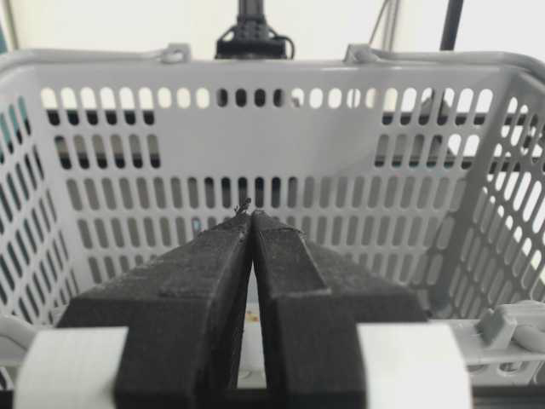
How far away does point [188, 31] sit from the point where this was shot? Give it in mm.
The camera is 1193 mm from point [188, 31].
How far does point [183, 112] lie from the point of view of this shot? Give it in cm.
Somewhere near 41.0 cm.
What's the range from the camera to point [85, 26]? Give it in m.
1.195 m or so.
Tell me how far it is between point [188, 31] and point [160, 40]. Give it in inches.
It comes to 2.6 in.
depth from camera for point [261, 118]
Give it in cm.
It's roughly 41.5 cm from the lens.
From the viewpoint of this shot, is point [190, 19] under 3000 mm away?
Yep.
